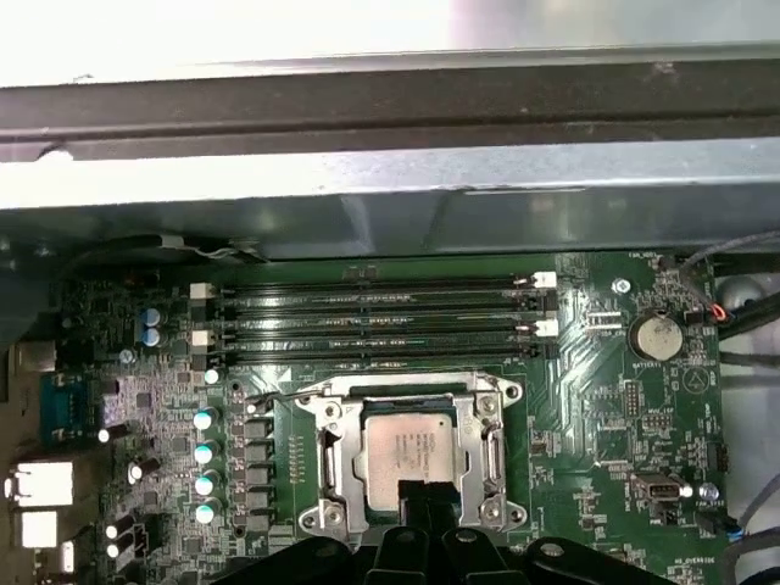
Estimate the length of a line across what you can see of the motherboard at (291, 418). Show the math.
True size ≈ 30.5 cm
Opposite edges: (43, 418), (720, 418)
Size in the image = 720 − 43 = 677 px
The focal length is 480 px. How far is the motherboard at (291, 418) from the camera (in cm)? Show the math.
Distance = focal length × true size / size in the image = 480 × 30.5 / 677 = 21.6 cm
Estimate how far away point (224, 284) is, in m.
0.219
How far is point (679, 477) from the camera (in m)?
0.217
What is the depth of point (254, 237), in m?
0.184
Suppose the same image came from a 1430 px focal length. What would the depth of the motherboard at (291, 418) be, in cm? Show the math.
Distance = focal length × true size / size in the image = 1430 × 30.5 / 677 = 64.4 cm
